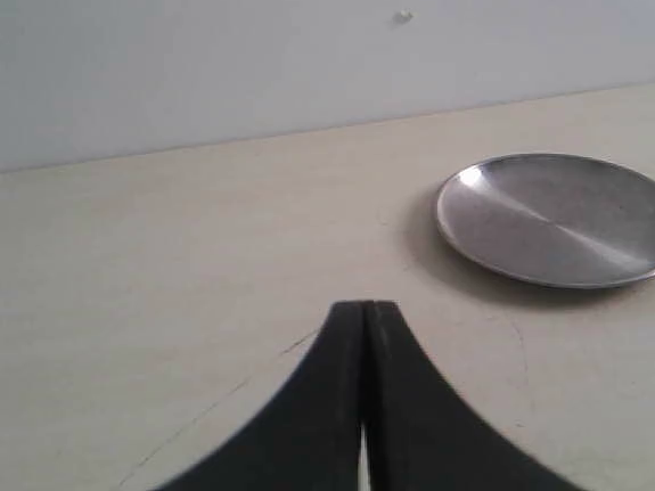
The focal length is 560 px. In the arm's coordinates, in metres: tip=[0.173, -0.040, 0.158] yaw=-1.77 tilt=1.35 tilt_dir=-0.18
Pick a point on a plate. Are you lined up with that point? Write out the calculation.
Plate: pixel (564, 219)
Going straight down, the gripper lands: below the picture
Gap right in the picture ~ 0.153 m
Gap up in the picture ~ 0.304 m
Picture right, in the arm's axes = (cos(yaw), sin(yaw)) = (cos(-1.77), sin(-1.77)) = (-0.198, -0.980)
Picture up, in the arm's axes = (-sin(yaw), cos(yaw)) = (0.980, -0.198)
Move = gap right * picture right + gap up * picture up = 0.153 * (-0.198, -0.980) + 0.304 * (0.980, -0.198) = (0.268, -0.210) m
New position = tip + move = (0.173, -0.040) + (0.268, -0.210) = (0.441, -0.250) m
Length of the move = sqrt(0.268**2 + (-0.210)**2) = 0.340 m
Lined up (within 0.02 m)? 0.340 >= 0.02, so no
